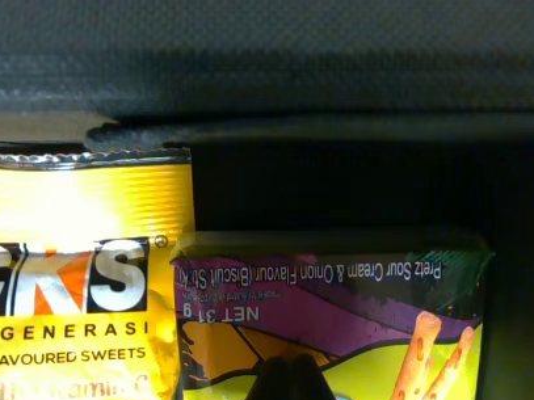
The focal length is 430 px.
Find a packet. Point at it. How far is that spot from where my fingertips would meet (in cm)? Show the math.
Where the fingertips would meet: pixel (282, 389), depth ≈ 9.5 cm
Packet: pixel (358, 299), depth ≈ 9.8 cm
Forward = object depth − fingertip depth = 9.8 − 9.5 = 0.3 cm
Right of the fingertips ≈ 1.8 cm
Down from the fingertips ≈ -1.9 cm
Distance = √(forward² + right² + down²) = √(0.3² + 1.8² + (-1.9)²) = 2.6 cm
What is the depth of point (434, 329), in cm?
10.1
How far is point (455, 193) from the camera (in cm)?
11.4
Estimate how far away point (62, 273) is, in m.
0.109
